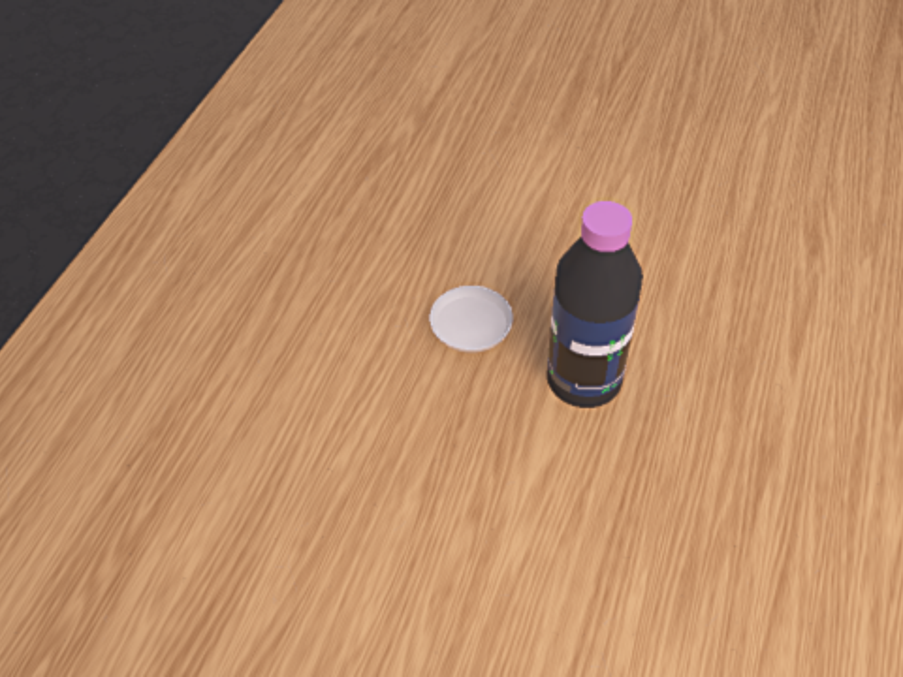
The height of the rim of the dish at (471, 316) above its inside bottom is 0.3 in.
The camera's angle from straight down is 38°.
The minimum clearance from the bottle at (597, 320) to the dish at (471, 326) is 1.5 in.
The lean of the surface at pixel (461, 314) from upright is 90°.
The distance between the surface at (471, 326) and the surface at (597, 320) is 5.8 in.
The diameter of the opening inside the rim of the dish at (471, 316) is 2.4 in.
